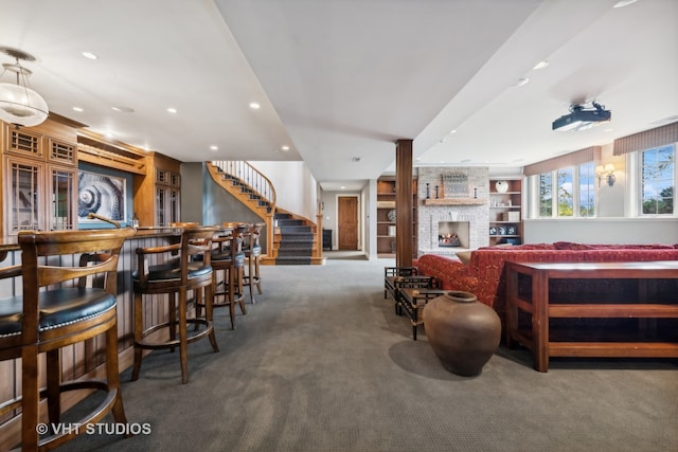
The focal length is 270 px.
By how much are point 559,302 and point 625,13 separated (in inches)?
91.6

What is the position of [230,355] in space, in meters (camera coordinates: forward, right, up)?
(2.18, -0.89, -1.06)

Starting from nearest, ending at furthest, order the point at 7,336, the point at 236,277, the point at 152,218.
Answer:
the point at 7,336 → the point at 236,277 → the point at 152,218

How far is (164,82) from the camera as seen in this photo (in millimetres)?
2941

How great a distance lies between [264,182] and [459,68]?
7.40 m

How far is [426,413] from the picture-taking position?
4.91ft

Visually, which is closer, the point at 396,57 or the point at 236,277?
the point at 396,57

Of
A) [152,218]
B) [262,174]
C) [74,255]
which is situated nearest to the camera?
[74,255]

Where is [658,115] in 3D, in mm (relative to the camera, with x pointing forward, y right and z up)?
(4086, 4901, 1690)

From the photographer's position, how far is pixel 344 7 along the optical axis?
1.53 meters

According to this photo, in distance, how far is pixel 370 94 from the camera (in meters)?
2.55

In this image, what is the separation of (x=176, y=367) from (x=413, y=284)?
2410 mm

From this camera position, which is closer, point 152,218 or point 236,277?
point 236,277

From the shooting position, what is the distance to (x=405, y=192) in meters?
3.82

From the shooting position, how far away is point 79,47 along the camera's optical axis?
2.33m

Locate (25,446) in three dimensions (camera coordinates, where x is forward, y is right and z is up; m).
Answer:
(0.94, -1.11, -0.78)

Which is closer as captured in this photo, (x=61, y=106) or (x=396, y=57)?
(x=396, y=57)

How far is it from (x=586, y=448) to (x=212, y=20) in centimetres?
346

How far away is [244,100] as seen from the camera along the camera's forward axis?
3.38 meters

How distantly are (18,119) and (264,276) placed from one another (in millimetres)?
3862

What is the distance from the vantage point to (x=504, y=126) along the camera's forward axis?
4.57 meters

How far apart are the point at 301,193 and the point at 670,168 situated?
332 inches

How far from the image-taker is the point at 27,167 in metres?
3.63
